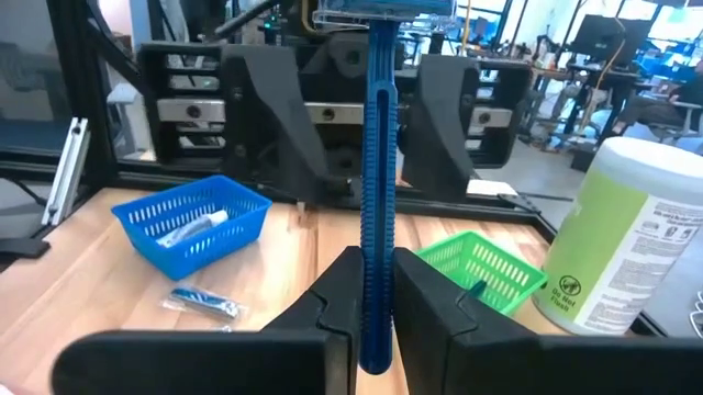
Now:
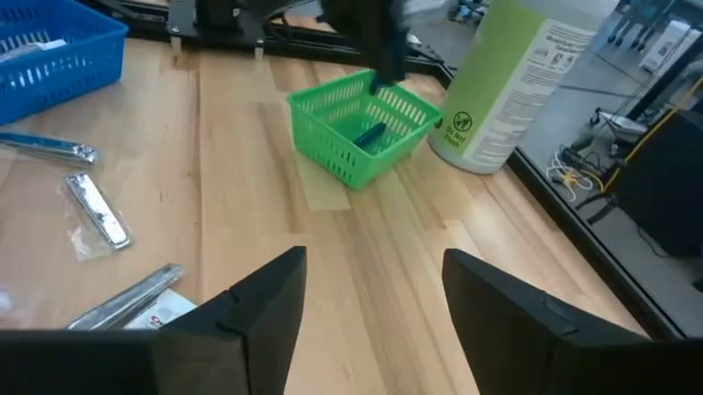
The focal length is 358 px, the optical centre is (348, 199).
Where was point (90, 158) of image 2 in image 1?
[233, 313]
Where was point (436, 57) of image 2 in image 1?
[533, 208]
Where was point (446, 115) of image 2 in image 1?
[551, 278]
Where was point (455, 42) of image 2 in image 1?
[548, 171]
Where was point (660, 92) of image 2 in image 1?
out of view
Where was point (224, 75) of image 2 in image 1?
[337, 232]
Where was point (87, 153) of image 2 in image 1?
[231, 308]
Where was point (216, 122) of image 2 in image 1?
hidden
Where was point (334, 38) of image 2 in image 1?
[432, 194]
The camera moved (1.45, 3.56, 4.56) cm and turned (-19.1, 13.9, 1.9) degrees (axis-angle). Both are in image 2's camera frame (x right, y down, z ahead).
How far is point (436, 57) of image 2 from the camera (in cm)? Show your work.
Same point in image 1: (533, 208)
Lens distortion: small
Without the rotation = (533, 208) rotated by (19.1, -13.9, -1.9) degrees = (437, 85)
Disparity in y = 85 - 57 = 28 px
Pixels from centre = 85 - 199 = -114 px
Depth = (focal length · move down - pixels from centre · move ahead) / disparity = (358 · 3.56 - (-114) · 4.56) / 28 = (1274.48 - (-519.84)) / 28 = 1794.32 / 28 = 64.1 cm
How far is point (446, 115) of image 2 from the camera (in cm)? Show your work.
Same point in image 1: (551, 278)
Lens distortion: small
Without the rotation = (551, 278) rotated by (19.1, -13.9, -1.9) degrees = (446, 150)
Disparity in y = 150 - 115 = 35 px
Pixels from centre = 150 - 199 = -49 px
Depth = (focal length · move down - pixels from centre · move ahead) / disparity = (358 · 3.56 - (-49) · 4.56) / 35 = (1274.48 - (-223.44)) / 35 = 1497.92 / 35 = 42.8 cm
